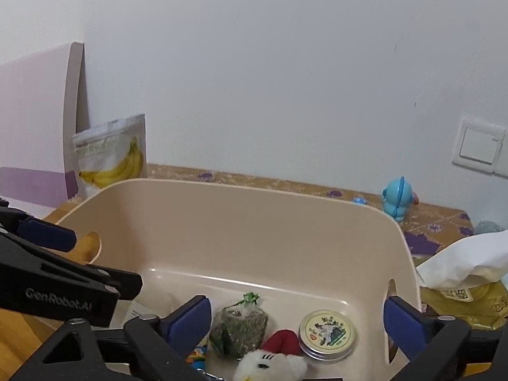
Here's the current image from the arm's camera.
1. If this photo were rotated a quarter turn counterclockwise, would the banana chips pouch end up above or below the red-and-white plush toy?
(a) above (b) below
(b)
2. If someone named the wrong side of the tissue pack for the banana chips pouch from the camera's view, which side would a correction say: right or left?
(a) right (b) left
(b)
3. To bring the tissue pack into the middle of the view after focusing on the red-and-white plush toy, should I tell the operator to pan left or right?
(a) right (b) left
(a)
